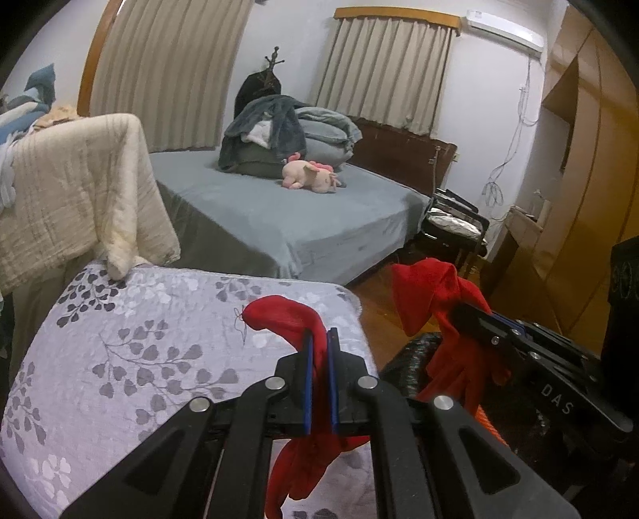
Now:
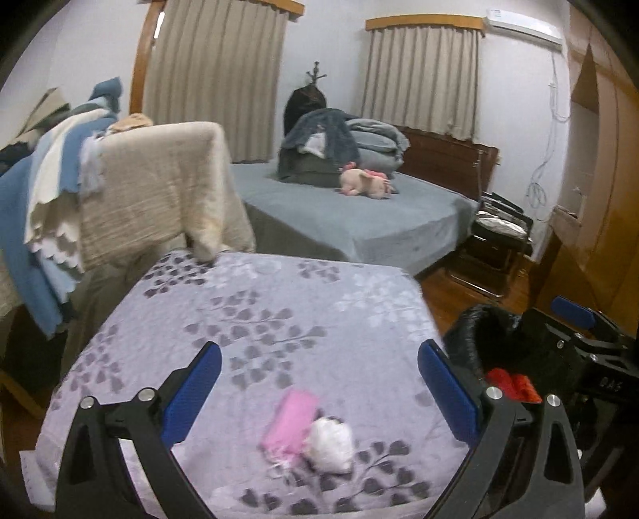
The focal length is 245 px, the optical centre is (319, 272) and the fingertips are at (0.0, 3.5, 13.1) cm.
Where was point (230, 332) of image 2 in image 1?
[135, 376]
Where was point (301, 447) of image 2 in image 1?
out of view
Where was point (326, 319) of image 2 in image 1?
[240, 360]
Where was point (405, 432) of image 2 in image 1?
[330, 499]
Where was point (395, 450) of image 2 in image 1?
[320, 517]
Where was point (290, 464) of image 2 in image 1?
out of view
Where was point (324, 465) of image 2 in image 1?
out of view
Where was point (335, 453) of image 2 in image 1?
out of view
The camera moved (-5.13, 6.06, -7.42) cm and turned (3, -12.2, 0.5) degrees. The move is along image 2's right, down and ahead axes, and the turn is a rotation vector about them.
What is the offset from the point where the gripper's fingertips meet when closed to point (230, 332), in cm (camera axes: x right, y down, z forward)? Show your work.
In image 1: (135, 376)
Lens distortion: too large to triangulate
Depth by eye ≈ 34.2 cm
Right of the camera ≈ -13.3 cm
Down from the camera ≈ 9.0 cm
Offset = (right, down, depth) − fingertips = (-13.3, 9.0, 34.2) − (0.0, 3.5, 13.1) = (-13.3, 5.5, 21.1) cm
Would the fingertips close on that exact spot? no
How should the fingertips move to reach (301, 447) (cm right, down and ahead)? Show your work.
In image 1: out of view, so can't triangulate
Depth by eye ≈ 19.8 cm
Right of the camera ≈ -1.7 cm
Down from the camera ≈ 17.5 cm
Offset = (right, down, depth) − fingertips = (-1.7, 17.5, 19.8) − (0.0, 3.5, 13.1) = (-1.7, 14.0, 6.7) cm
Would the fingertips close on that exact spot? no
